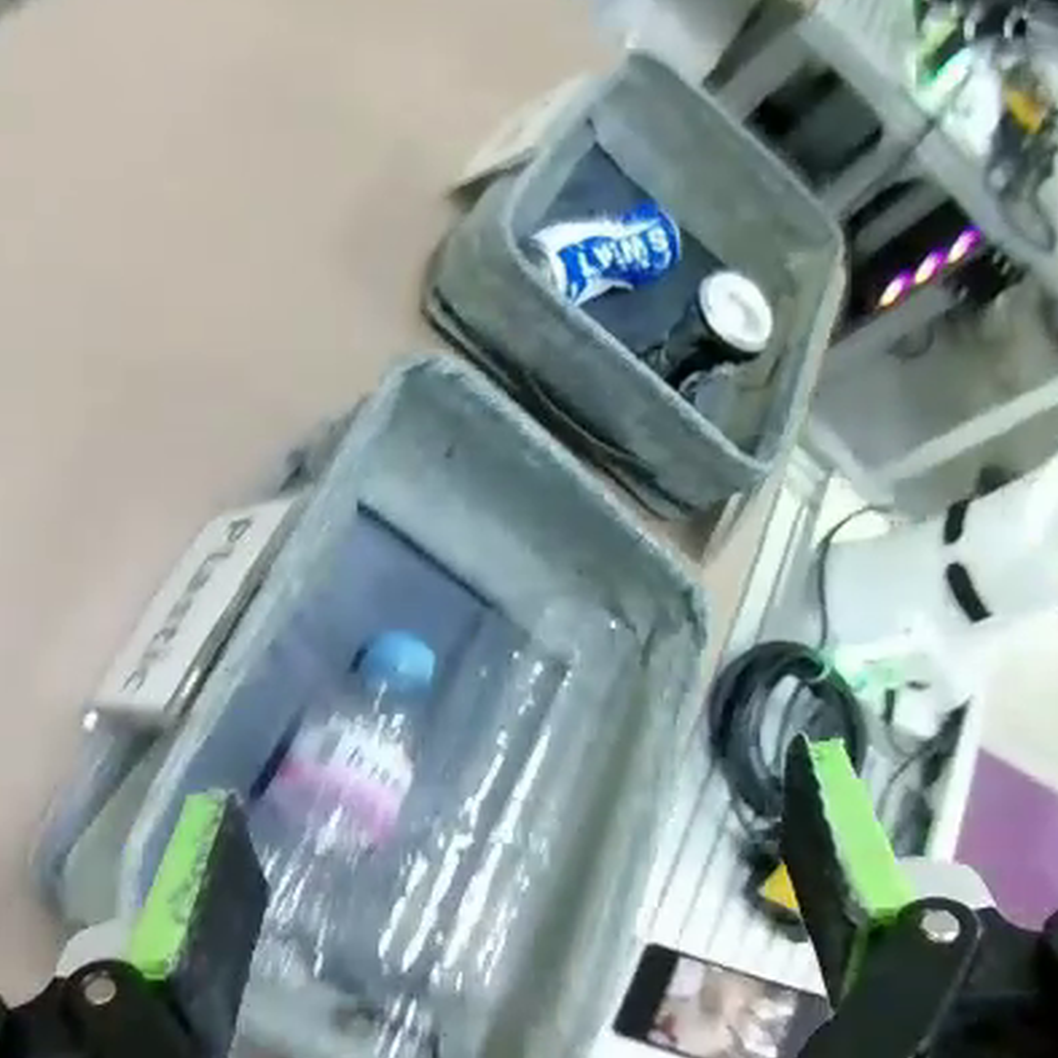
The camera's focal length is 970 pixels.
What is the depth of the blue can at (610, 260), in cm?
62.5
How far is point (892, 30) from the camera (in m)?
1.558
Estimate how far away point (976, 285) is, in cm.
169.6
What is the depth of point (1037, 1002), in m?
0.085
